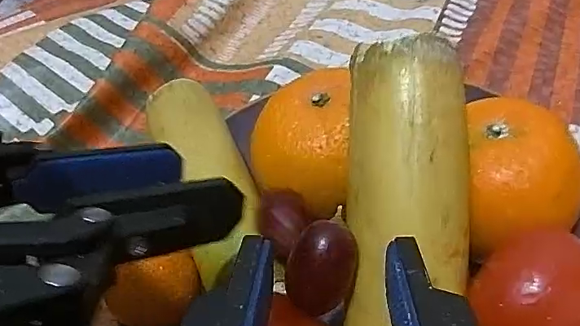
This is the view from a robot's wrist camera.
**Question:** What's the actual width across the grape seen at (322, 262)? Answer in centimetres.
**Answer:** 1.9 centimetres

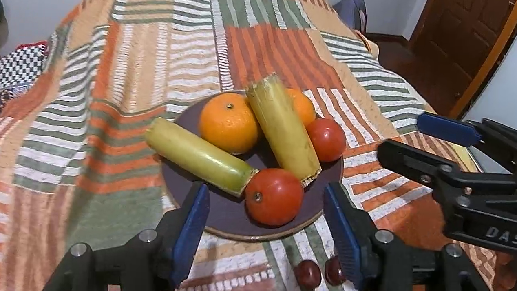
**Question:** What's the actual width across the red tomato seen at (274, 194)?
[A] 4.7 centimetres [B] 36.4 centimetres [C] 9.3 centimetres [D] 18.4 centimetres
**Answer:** [A]

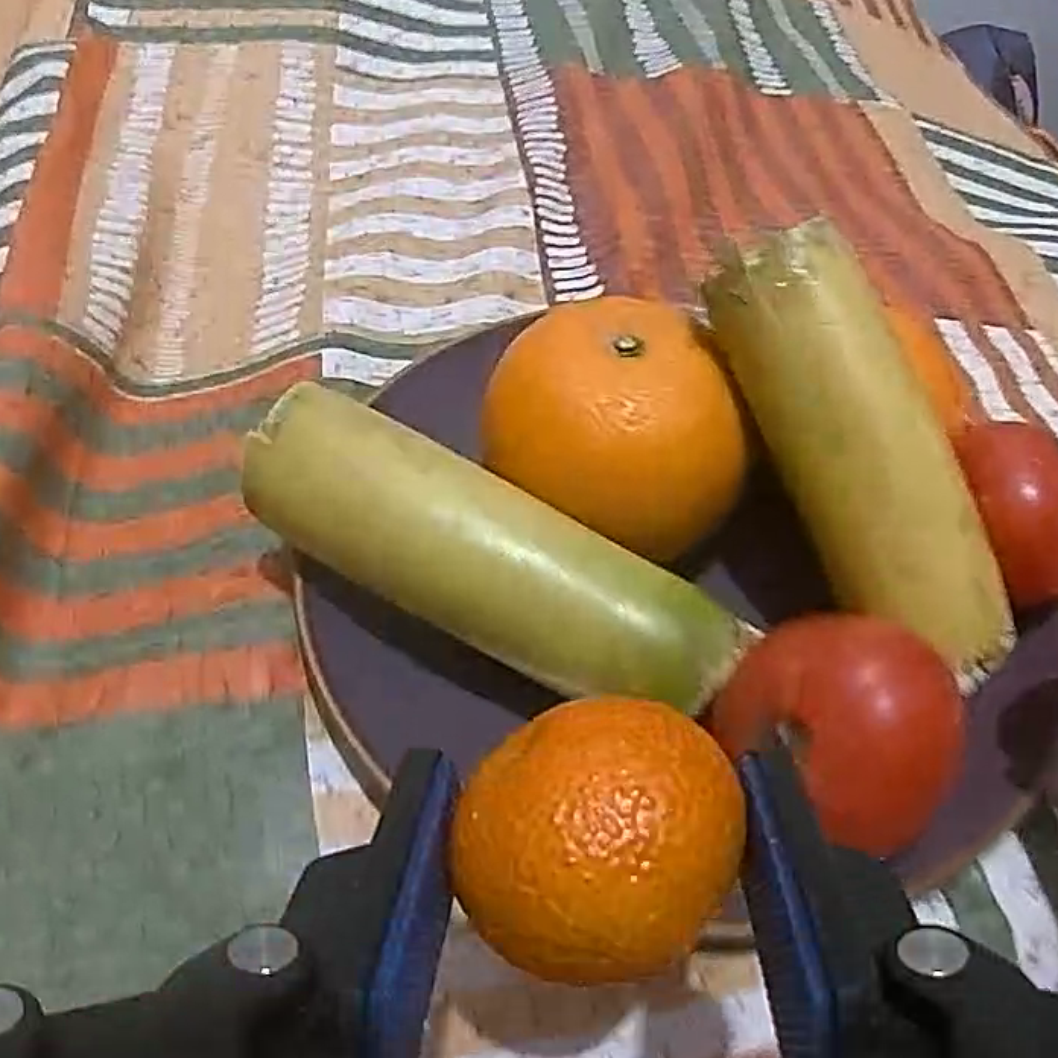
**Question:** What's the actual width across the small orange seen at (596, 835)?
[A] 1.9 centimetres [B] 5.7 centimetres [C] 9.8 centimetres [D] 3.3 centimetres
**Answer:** [D]

